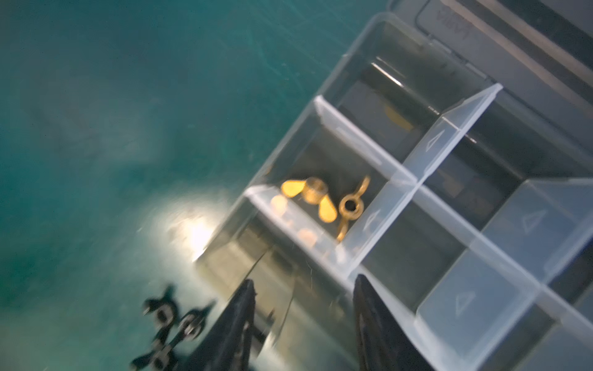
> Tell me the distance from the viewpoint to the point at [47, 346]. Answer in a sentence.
It's roughly 0.212 m from the lens.
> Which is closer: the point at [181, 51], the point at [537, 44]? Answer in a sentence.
That's the point at [537, 44].
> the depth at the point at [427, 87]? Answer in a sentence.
That's 0.153 m.
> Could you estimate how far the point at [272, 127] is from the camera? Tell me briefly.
Close to 0.181 m.
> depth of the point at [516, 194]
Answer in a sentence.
It's 0.150 m away.
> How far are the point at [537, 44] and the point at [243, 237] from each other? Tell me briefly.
About 0.260 m apart.
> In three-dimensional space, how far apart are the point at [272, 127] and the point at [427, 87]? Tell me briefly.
0.122 m or so.
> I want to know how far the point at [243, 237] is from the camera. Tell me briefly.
About 0.183 m from the camera.
